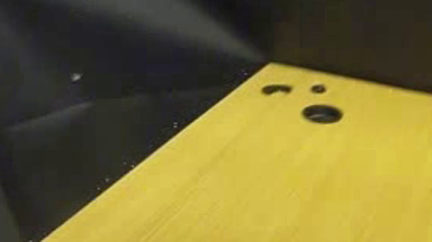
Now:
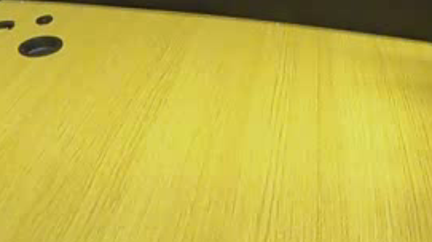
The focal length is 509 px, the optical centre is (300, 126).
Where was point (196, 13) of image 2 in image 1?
out of view
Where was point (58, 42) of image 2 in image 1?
[336, 111]
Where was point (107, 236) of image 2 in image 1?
out of view
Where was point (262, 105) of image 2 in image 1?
out of view
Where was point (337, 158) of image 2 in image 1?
out of view
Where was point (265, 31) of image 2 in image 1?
out of view
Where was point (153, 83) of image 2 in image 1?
out of view
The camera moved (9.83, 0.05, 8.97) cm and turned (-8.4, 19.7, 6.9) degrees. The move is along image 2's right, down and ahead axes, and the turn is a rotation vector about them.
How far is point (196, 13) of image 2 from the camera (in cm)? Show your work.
Same point in image 1: out of view, so can't triangulate
Depth ≈ 61.8 cm
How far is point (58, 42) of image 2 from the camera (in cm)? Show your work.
Same point in image 1: (336, 111)
Lens distortion: too large to triangulate
Depth ≈ 54.5 cm
